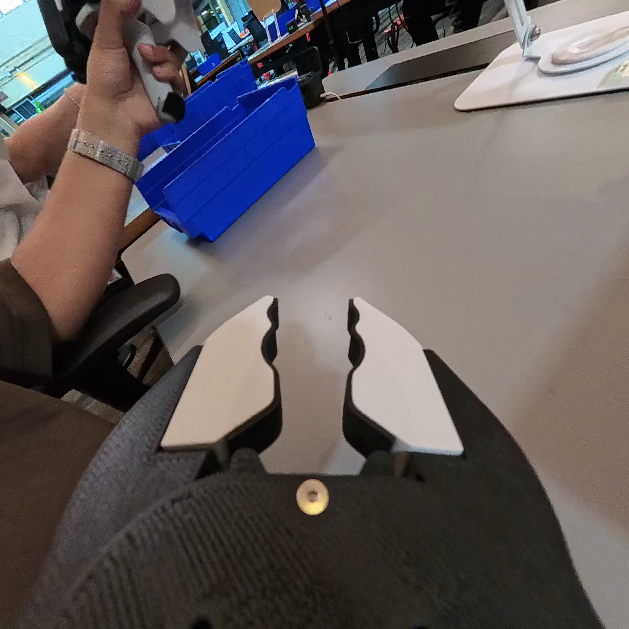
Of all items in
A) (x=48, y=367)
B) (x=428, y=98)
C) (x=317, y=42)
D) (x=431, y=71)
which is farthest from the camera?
(x=317, y=42)

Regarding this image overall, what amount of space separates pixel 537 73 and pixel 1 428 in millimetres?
637

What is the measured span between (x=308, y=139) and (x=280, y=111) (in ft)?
0.230

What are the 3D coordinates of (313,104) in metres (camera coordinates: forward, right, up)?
(0.633, -0.002, 0.502)

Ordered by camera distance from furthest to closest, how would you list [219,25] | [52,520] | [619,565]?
[219,25]
[52,520]
[619,565]

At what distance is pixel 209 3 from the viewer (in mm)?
4486

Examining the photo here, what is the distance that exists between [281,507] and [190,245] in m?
0.503

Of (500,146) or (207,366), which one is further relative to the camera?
(500,146)

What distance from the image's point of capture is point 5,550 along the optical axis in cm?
16.2

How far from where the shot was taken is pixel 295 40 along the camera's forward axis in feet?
6.656

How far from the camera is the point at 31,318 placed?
28.5cm

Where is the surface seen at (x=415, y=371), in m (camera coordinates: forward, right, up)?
(0.085, 0.033, -0.018)

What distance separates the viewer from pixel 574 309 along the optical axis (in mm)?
159

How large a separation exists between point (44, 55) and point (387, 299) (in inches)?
271.34

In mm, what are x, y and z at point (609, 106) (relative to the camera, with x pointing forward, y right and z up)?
(239, 267, 189)

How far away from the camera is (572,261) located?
17.5cm

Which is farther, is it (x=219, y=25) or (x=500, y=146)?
(x=219, y=25)

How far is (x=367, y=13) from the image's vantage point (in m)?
1.591

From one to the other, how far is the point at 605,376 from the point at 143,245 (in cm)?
71.8

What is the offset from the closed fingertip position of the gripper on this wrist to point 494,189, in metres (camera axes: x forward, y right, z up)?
(0.096, 0.165, 0.108)

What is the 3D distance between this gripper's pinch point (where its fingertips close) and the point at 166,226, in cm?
59.2

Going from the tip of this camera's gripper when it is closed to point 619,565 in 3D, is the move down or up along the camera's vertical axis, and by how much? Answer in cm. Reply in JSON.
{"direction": "down", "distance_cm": 10.4}

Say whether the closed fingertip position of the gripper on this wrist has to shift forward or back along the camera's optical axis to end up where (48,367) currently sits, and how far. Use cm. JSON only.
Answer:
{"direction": "forward", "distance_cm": 15.0}

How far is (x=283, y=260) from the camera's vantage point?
12.63 inches

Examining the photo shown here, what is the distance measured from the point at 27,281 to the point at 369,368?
40.6cm

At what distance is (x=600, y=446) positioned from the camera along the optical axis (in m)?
0.123
